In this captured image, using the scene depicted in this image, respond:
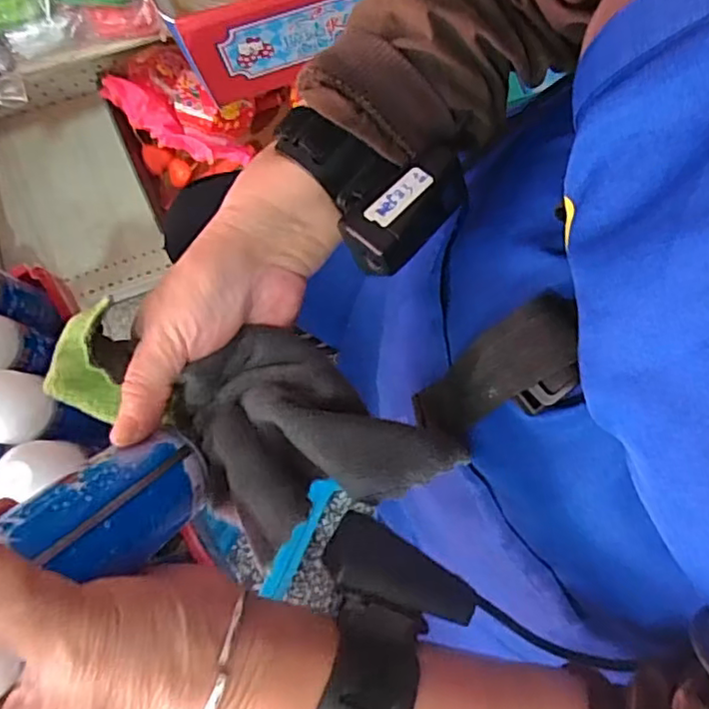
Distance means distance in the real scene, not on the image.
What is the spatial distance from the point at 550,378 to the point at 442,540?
16.7cm

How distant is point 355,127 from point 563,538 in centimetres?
21.8

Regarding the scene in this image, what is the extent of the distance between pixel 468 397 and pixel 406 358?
3.98 inches

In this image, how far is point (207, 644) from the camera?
0.248 meters

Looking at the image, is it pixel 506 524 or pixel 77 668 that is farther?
pixel 506 524

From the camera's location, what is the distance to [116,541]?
26.8cm

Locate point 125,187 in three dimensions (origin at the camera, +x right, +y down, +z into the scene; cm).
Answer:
(-35.9, -26.9, 99.6)

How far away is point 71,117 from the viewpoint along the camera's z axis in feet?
3.427

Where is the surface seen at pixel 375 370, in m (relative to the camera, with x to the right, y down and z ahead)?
(0.018, 0.011, 0.464)

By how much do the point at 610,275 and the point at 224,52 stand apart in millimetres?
384

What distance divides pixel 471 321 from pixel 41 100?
3.306 feet

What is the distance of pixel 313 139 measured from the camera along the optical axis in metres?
0.291

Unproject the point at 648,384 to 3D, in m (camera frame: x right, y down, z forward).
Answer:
(0.090, 0.009, 0.183)

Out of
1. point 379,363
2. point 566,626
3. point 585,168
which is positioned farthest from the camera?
point 379,363

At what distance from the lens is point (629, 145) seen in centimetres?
18.6

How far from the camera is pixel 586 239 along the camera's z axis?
20.5cm

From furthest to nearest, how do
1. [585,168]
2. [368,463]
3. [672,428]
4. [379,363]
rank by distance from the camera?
[379,363] > [368,463] > [585,168] > [672,428]

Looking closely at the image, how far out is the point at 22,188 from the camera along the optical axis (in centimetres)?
102.3

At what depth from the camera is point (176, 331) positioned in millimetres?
295

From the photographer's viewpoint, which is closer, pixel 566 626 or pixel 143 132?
pixel 566 626

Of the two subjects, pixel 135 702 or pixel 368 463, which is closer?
pixel 135 702

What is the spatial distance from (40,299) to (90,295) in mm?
433

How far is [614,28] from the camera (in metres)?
0.196
